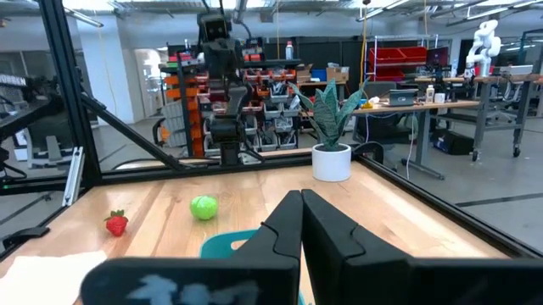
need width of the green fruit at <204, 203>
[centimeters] 4.9 cm
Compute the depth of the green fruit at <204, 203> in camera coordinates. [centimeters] 50.2 cm
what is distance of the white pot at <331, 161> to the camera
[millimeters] 650 mm
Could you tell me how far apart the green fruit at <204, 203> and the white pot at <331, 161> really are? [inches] 12.2 in
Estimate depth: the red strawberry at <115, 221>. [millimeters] 474 mm
